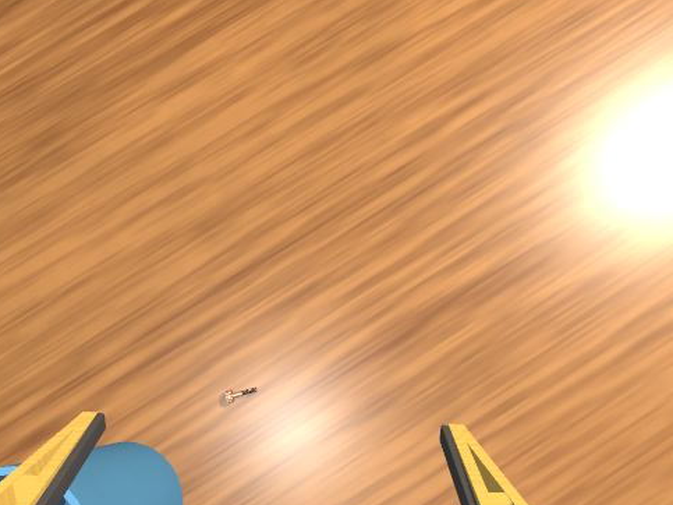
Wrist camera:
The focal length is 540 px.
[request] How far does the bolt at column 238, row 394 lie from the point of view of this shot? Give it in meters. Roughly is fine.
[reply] 0.30 m
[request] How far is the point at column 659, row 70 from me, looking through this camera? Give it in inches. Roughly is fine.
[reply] 13 in
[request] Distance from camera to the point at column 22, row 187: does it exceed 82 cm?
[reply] no
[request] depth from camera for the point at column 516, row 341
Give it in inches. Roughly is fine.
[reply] 12 in
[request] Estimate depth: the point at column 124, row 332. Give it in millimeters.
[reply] 312 mm
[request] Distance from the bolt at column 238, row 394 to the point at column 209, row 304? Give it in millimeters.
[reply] 55 mm
